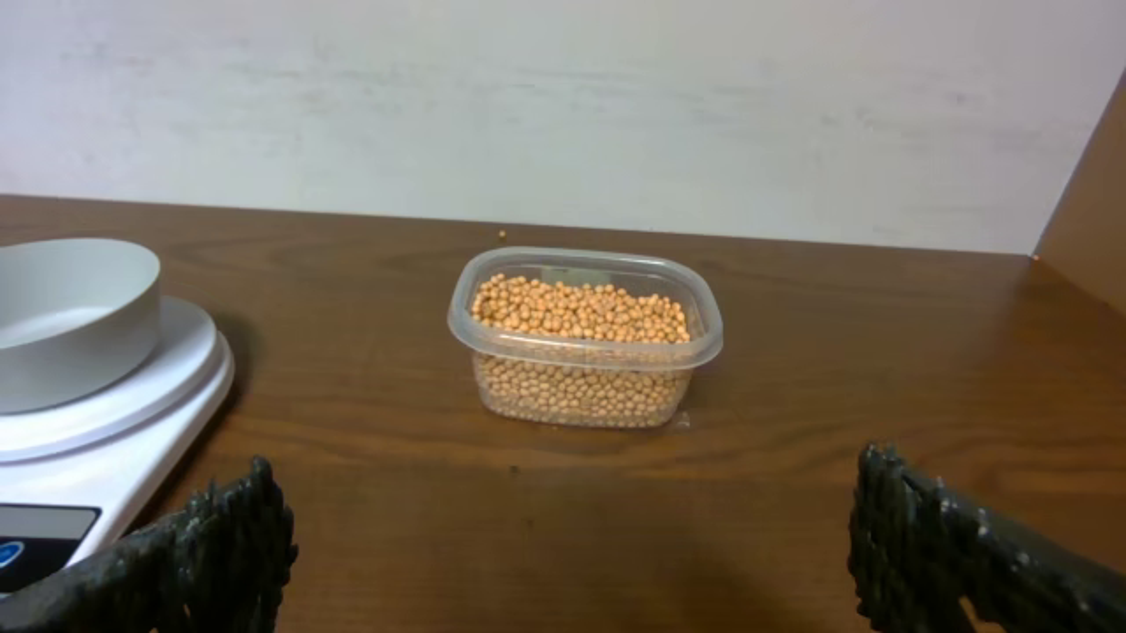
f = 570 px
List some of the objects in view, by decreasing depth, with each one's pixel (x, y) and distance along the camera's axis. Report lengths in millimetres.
- white bowl: [78, 315], 339 mm
- clear plastic container: [535, 378], 328 mm
- white kitchen scale: [74, 475], 273 mm

